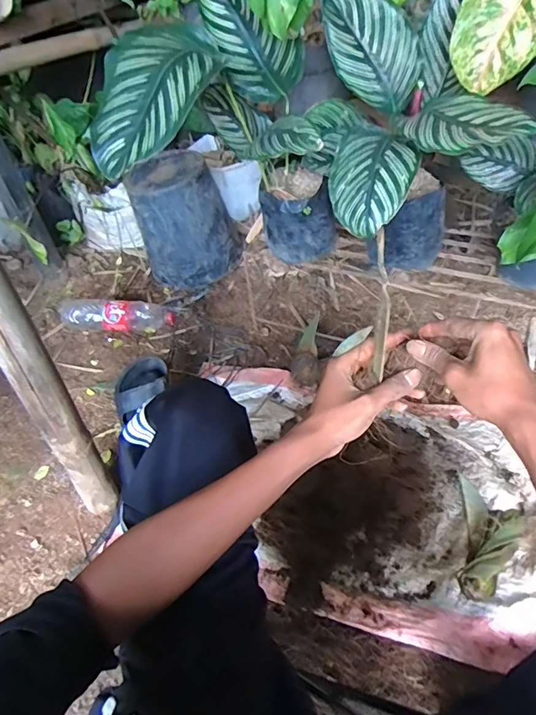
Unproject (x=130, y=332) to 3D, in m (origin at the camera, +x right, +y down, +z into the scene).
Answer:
(-0.405, -0.073, 1.367)

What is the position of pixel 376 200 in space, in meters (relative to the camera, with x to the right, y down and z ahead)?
(0.167, -0.243, 0.715)

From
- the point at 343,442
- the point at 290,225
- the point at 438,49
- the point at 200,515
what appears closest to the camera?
the point at 200,515

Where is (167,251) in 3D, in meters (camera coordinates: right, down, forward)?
(-0.300, -0.317, 1.384)

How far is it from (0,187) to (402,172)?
1.196 metres

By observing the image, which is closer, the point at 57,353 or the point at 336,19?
the point at 336,19

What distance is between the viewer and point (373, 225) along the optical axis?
725 millimetres

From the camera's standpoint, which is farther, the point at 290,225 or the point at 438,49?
the point at 290,225

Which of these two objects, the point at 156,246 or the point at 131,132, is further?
the point at 156,246

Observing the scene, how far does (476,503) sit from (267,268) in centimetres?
94.1

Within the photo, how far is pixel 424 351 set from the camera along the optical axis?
45.2cm

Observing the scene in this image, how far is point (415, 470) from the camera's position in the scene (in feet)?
3.060

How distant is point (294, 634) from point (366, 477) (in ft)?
0.922

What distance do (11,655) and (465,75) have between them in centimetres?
84.4

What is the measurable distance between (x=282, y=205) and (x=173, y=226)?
0.543m

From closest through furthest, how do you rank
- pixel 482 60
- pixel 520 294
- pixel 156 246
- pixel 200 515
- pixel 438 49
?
pixel 200 515 < pixel 482 60 < pixel 438 49 < pixel 520 294 < pixel 156 246

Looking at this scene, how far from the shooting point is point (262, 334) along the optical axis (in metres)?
1.304

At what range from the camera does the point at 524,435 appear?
13.97 inches

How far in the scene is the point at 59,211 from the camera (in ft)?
5.414

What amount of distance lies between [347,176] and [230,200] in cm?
98.8

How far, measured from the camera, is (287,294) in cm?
141.8

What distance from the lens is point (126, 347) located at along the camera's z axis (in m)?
1.333

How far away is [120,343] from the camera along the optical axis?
134.5 cm
